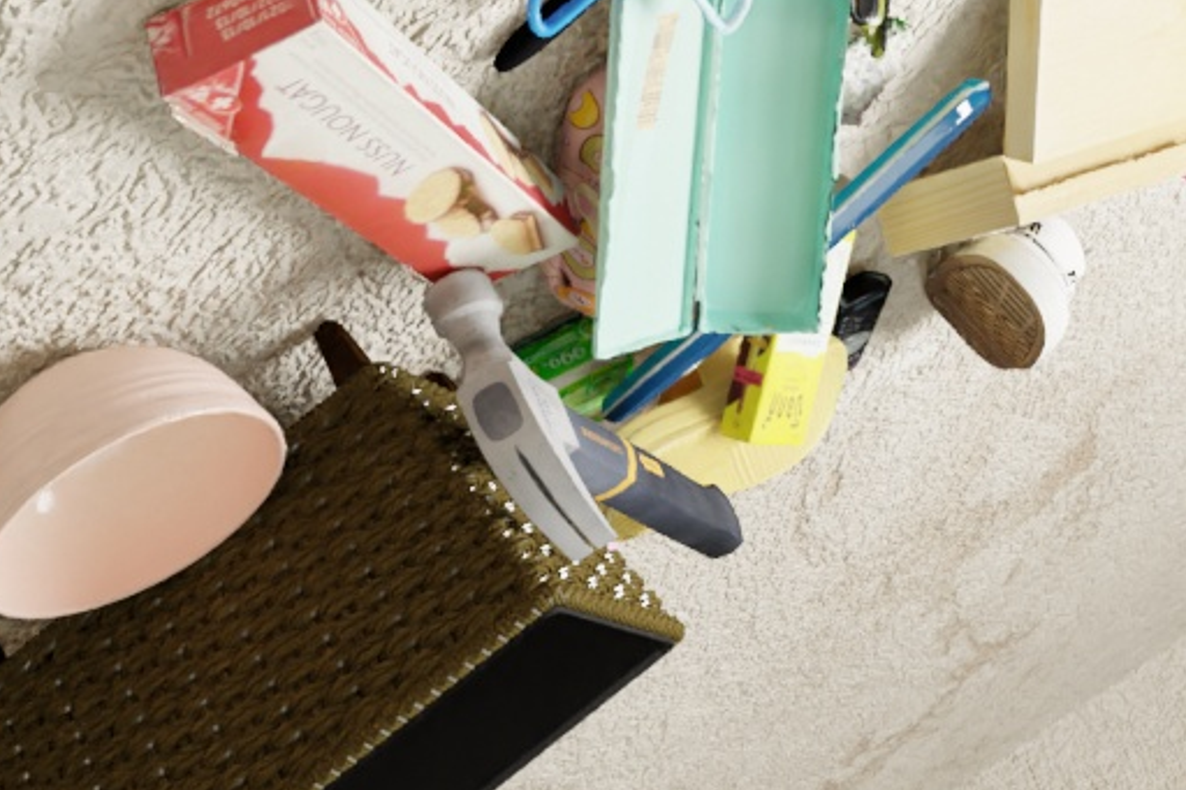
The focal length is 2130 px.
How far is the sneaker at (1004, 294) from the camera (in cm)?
142.3
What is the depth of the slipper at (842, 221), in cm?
118.6
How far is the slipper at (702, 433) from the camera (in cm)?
134.1
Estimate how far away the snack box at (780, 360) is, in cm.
128.6
